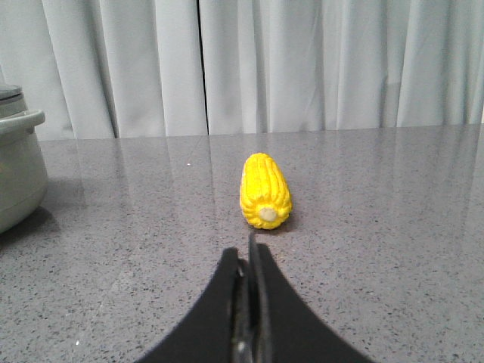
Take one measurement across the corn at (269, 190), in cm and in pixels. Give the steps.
True size ≈ 5.0 cm
Edges: (240, 190), (289, 190)
Size in the image = 289 - 240 = 49 px
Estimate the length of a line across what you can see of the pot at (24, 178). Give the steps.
True size ≈ 12.8 cm
Edges: (23, 99), (23, 218)
Size in the image = 218 - 99 = 119 px
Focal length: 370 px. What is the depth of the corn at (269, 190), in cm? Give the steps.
Depth = focal length * true size / size in the image = 370 * 5.0 / 49 = 37.8 cm
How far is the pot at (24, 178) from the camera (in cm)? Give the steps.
Depth = focal length * true size / size in the image = 370 * 12.8 / 119 = 39.8 cm
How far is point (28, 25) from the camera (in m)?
0.721
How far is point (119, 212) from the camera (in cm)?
43.6
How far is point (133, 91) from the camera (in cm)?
76.4
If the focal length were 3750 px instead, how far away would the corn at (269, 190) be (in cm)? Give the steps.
Depth = focal length * true size / size in the image = 3750 * 5.0 / 49 = 382.7 cm
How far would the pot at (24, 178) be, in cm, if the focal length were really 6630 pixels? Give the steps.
Depth = focal length * true size / size in the image = 6630 * 12.8 / 119 = 713.1 cm
